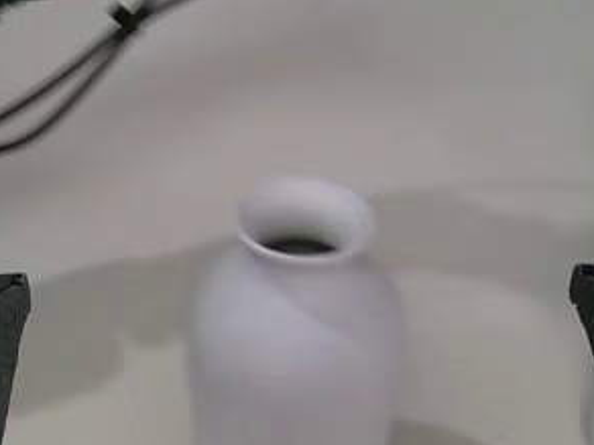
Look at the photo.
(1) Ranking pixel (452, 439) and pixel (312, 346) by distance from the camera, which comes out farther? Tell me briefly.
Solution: My answer is pixel (452, 439).
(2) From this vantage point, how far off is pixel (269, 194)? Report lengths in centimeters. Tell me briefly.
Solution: That's 26.8 cm.
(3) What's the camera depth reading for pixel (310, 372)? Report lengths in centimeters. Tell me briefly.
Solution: Its depth is about 25.1 cm.
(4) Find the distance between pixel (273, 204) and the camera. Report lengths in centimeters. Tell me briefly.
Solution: About 26.9 cm.
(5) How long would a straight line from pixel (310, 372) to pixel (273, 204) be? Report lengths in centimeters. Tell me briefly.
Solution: That's roughly 5.7 cm.
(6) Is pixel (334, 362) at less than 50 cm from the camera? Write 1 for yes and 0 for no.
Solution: 1
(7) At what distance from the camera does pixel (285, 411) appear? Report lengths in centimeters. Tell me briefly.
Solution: The depth is 25.9 cm.
